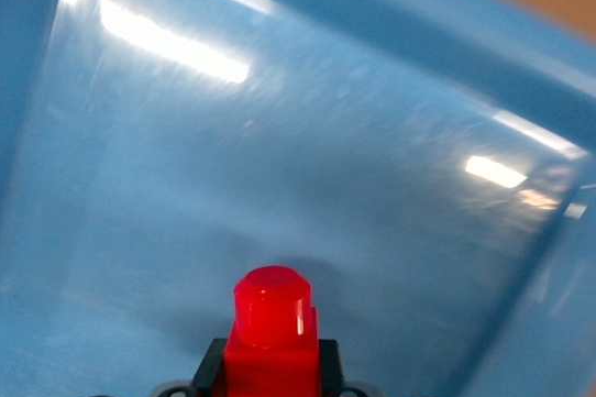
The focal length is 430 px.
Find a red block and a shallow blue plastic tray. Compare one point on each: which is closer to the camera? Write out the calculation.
Red block: at (271, 355), depth: about 13.5 cm
Shallow blue plastic tray: at (176, 122), depth: about 16.0 cm
Compare the depths: 13.5 < 16.0
Closer: red block
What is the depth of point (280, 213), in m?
0.171
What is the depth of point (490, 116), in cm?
16.3
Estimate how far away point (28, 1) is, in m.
0.141
